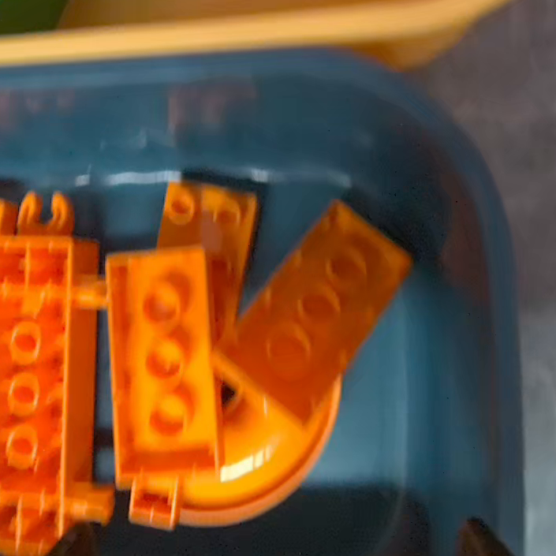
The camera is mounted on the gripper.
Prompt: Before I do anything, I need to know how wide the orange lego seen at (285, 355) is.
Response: 33 millimeters

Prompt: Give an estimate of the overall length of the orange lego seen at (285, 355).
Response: 64 millimeters

